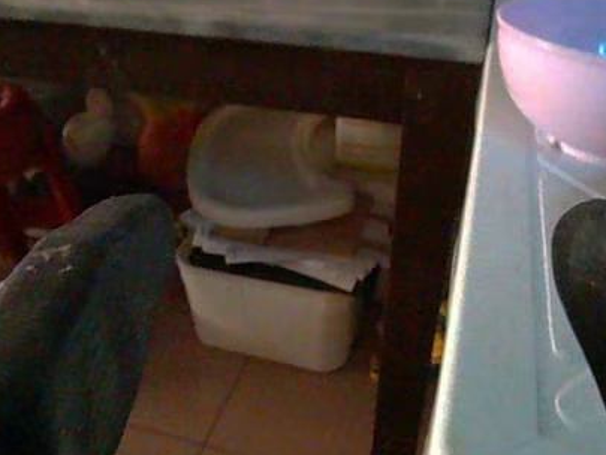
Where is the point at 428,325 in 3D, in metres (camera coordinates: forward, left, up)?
(0.719, -0.148, -0.115)

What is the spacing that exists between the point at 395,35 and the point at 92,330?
1.617 ft

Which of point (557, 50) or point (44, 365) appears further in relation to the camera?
point (557, 50)

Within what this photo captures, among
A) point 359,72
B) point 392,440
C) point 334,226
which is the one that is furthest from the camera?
point 334,226

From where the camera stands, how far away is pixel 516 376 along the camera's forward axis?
0.192m

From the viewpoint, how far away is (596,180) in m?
0.296

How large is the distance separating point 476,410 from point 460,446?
15 mm

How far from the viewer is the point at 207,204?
1.041 m

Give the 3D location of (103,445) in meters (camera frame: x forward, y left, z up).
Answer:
(0.075, 0.024, -0.026)

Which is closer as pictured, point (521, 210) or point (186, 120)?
point (521, 210)

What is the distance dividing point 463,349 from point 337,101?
41.1 cm

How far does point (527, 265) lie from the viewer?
0.241 meters

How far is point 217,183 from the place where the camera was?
1089 millimetres

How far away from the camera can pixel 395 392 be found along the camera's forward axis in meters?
0.802

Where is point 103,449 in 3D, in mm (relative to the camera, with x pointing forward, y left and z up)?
(76, 24, -27)

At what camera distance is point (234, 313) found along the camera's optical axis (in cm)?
106.7

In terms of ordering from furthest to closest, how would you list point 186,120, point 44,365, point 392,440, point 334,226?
point 186,120 > point 334,226 > point 392,440 > point 44,365

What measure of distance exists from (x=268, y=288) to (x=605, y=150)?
2.468 ft

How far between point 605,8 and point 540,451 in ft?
0.971

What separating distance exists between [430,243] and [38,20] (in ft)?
1.516

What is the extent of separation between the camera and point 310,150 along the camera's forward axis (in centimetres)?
116.6

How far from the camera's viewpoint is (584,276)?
89 millimetres

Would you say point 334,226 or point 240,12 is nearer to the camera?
point 240,12
